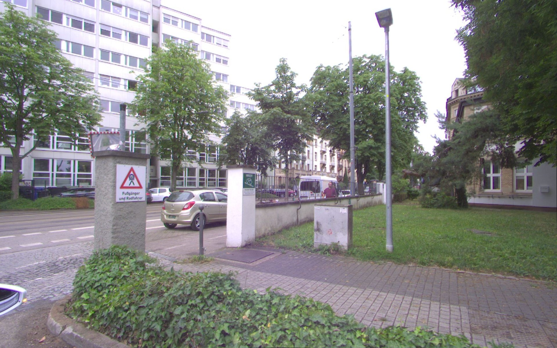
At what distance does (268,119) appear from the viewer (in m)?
15.8

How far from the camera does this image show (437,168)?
54.1 ft

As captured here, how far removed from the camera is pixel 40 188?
26.6 m

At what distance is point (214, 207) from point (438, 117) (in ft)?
48.5

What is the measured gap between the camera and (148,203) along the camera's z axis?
4557mm

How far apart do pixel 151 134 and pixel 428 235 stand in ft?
113

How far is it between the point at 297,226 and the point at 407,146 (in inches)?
990

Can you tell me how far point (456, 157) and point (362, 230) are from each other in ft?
33.9

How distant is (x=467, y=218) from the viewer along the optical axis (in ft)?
39.5

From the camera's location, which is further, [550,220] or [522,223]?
[550,220]

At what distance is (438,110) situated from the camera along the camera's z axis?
17.3 meters

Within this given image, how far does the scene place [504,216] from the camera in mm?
13231

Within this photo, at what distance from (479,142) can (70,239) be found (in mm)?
17880

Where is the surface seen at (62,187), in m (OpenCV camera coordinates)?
(-19.06, 0.71, 25.10)

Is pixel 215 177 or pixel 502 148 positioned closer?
pixel 502 148

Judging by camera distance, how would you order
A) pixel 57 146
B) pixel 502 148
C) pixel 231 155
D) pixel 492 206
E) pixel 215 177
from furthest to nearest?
1. pixel 215 177
2. pixel 231 155
3. pixel 57 146
4. pixel 492 206
5. pixel 502 148

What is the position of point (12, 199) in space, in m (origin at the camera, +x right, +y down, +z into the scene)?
(-17.81, 1.27, 19.01)

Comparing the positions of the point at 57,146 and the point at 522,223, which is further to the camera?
the point at 57,146

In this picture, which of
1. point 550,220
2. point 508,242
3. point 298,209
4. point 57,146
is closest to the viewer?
point 508,242

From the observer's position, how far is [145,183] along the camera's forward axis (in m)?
4.45

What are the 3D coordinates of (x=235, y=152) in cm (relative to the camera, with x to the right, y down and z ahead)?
(-588, -353, 3825)

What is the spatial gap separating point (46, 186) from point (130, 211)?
33.3 m

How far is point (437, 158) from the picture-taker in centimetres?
1698
